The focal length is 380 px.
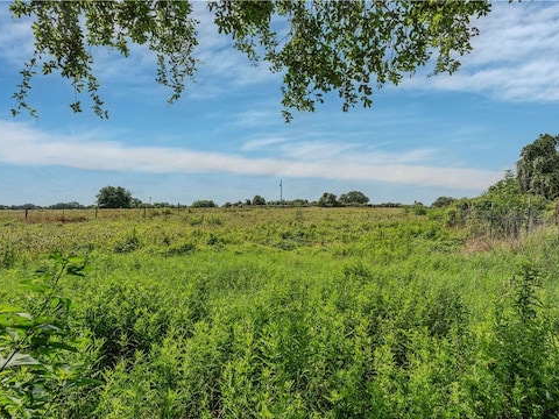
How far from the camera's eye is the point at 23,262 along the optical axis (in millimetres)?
12972

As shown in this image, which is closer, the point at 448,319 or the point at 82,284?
the point at 448,319

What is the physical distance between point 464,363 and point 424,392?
1091 mm

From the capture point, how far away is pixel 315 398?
3.49m

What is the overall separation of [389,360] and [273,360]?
1200mm

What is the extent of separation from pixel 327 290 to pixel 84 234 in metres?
18.2

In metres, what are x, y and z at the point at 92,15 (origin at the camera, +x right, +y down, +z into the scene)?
(-2.38, -2.48, 4.99)

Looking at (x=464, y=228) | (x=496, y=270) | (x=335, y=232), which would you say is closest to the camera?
(x=496, y=270)

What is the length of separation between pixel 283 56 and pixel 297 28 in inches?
22.2

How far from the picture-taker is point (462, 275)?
865cm

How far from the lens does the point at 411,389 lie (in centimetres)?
296

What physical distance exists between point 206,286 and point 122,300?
222 cm

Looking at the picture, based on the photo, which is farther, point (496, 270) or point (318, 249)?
point (318, 249)

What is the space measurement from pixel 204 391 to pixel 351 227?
75.9ft

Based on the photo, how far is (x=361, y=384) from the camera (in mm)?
3457

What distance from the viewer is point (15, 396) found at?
210cm

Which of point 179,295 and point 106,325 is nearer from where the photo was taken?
point 106,325

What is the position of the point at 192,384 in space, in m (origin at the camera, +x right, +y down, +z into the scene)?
(-0.82, 1.67, 3.65)

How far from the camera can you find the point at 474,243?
13361 mm

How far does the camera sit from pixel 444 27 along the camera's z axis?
505 cm

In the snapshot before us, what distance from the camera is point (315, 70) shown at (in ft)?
19.0

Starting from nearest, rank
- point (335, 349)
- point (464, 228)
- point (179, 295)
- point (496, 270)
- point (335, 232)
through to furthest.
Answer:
point (335, 349) < point (179, 295) < point (496, 270) < point (464, 228) < point (335, 232)

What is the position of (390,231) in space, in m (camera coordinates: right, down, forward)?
(6.16, 1.20, 20.45)
